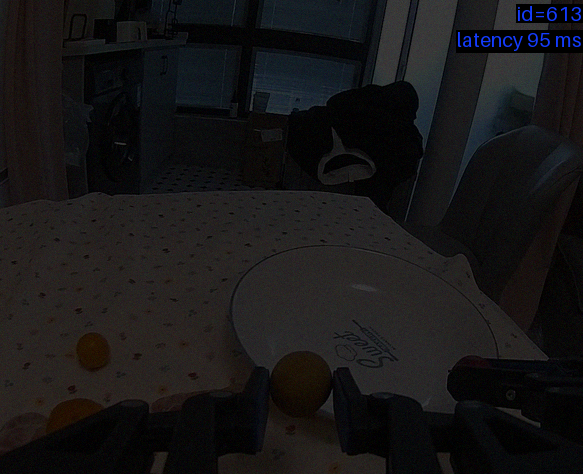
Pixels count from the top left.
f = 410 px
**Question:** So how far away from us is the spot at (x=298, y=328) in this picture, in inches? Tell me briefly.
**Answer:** Looks like 12.4 inches.

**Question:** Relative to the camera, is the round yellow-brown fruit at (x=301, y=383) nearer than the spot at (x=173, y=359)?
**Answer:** yes

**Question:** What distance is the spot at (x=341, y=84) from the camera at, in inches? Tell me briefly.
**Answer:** That's 106.8 inches.

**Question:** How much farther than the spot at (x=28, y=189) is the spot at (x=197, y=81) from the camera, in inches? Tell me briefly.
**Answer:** Approximately 64.3 inches.

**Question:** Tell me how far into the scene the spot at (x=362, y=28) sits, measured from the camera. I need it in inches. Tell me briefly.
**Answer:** It's 97.7 inches away.

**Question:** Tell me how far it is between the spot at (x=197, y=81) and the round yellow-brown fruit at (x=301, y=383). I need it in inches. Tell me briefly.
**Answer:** The distance is about 113.7 inches.

